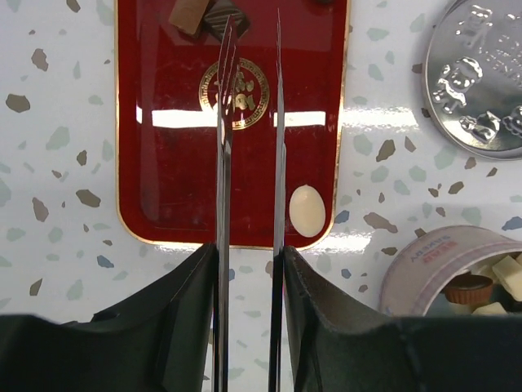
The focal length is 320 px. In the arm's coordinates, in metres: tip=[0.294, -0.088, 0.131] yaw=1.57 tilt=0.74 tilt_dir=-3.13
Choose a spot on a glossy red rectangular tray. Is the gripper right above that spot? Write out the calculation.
Glossy red rectangular tray: pixel (167, 89)
Spot straight below the gripper: (256, 214)
Gap right in the picture ~ -0.070 m
Gap up in the picture ~ 0.099 m
Picture right, in the arm's axes = (cos(yaw), sin(yaw)) = (cos(1.57), sin(1.57)) = (0.001, 1.000)
Picture up, in the arm's axes = (-sin(yaw), cos(yaw)) = (-1.000, 0.001)
Move = gap right * picture right + gap up * picture up = -0.070 * (0.001, 1.000) + 0.099 * (-1.000, 0.001) = (-0.099, -0.070) m
Goal = tip + move = (0.294, -0.088) + (-0.099, -0.070) = (0.195, -0.158) m
Length of the move = sqrt((-0.099)**2 + (-0.070)**2) = 0.121 m
Lined up (within 0.02 m)? 0.121 >= 0.02, so no
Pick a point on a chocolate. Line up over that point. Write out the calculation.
Chocolate: pixel (216, 16)
Spot straight below the gripper: (256, 214)
Gap right in the picture ~ -0.028 m
Gap up in the picture ~ 0.146 m
Picture right, in the arm's axes = (cos(yaw), sin(yaw)) = (cos(1.57), sin(1.57)) = (0.001, 1.000)
Picture up, in the arm's axes = (-sin(yaw), cos(yaw)) = (-1.000, 0.001)
Move = gap right * picture right + gap up * picture up = -0.028 * (0.001, 1.000) + 0.146 * (-1.000, 0.001) = (-0.146, -0.028) m
Goal = tip + move = (0.294, -0.088) + (-0.146, -0.028) = (0.148, -0.116) m
Length of the move = sqrt((-0.146)**2 + (-0.028)**2) = 0.149 m
Lined up to begin with (within 0.02 m)? 0.149 >= 0.02, so no
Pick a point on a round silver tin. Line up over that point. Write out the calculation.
Round silver tin: pixel (471, 83)
Spot straight below the gripper: (256, 214)
Gap right in the picture ~ 0.171 m
Gap up in the picture ~ 0.106 m
Picture right, in the arm's axes = (cos(yaw), sin(yaw)) = (cos(1.57), sin(1.57)) = (0.001, 1.000)
Picture up, in the arm's axes = (-sin(yaw), cos(yaw)) = (-1.000, 0.001)
Move = gap right * picture right + gap up * picture up = 0.171 * (0.001, 1.000) + 0.106 * (-1.000, 0.001) = (-0.106, 0.171) m
Goal = tip + move = (0.294, -0.088) + (-0.106, 0.171) = (0.188, 0.083) m
Length of the move = sqrt((-0.106)**2 + 0.171**2) = 0.201 m
Lined up to begin with (within 0.02 m)? 0.201 >= 0.02, so no
